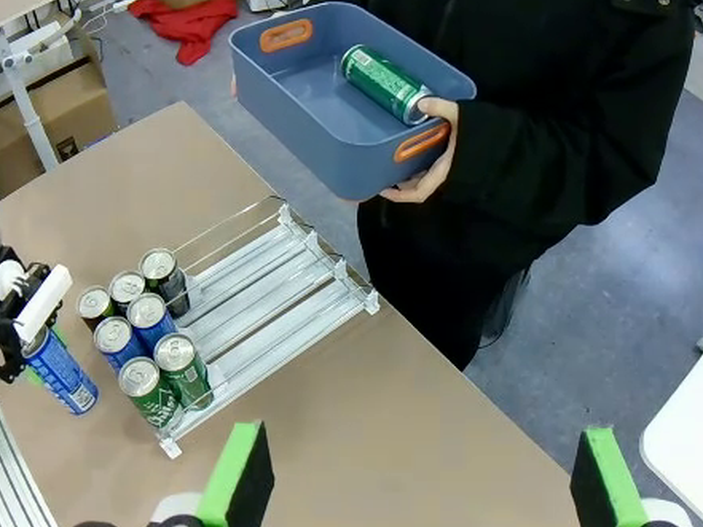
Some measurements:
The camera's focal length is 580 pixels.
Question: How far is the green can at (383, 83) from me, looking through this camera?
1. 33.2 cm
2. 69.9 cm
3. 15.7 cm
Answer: 2. 69.9 cm

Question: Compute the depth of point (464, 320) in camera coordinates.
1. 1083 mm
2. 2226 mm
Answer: 1. 1083 mm

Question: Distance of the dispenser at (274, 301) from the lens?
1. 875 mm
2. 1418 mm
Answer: 1. 875 mm

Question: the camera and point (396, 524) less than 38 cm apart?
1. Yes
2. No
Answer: 2. No

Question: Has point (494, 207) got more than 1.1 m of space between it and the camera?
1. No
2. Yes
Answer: 1. No

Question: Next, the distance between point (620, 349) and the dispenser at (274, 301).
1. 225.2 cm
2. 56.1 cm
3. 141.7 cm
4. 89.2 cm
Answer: 3. 141.7 cm

